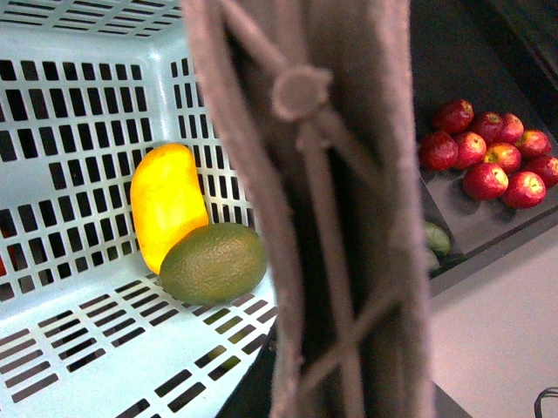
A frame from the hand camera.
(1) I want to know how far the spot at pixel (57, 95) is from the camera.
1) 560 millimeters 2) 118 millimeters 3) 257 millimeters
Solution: 3
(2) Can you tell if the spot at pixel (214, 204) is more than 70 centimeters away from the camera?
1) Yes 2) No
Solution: 2
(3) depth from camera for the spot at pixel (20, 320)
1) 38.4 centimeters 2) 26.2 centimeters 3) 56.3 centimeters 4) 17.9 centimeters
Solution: 2
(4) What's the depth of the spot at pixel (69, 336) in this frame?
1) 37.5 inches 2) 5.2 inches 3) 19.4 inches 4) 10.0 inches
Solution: 4
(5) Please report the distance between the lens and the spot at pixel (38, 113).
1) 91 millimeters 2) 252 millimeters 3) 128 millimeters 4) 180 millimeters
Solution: 2
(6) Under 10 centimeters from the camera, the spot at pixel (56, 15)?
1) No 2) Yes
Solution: 1
